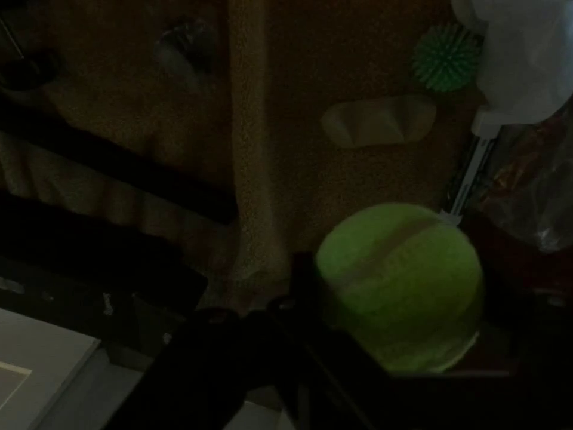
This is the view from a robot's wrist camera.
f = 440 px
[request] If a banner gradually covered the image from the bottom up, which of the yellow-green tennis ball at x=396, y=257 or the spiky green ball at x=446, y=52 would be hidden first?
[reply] the yellow-green tennis ball
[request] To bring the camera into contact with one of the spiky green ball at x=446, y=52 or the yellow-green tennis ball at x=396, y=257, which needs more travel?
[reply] the spiky green ball
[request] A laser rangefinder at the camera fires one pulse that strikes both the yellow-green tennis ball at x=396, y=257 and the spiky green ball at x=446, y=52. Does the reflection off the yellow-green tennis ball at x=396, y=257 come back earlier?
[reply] yes
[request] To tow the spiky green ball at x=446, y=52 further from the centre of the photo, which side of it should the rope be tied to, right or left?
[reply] right
